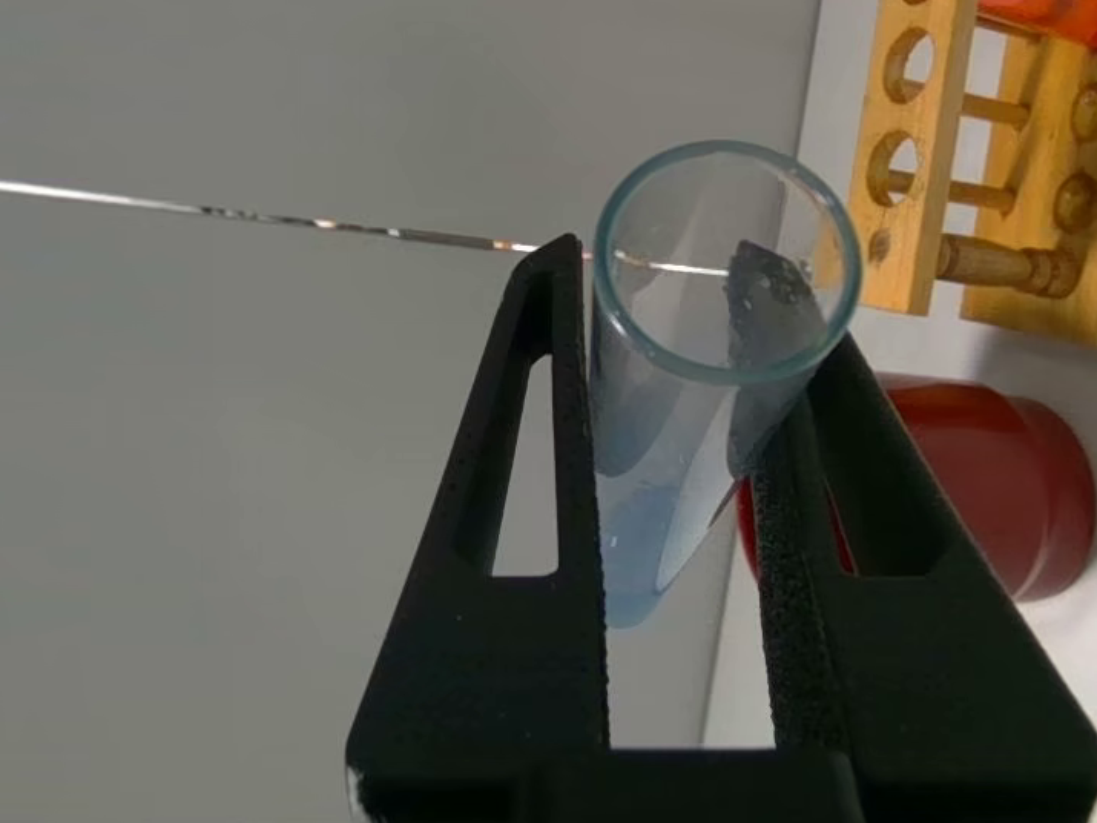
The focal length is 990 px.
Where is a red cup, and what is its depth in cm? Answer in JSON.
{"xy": [1001, 449], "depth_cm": 30.8}
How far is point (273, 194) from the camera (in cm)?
44.3
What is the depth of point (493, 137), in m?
0.47
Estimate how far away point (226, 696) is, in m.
0.47
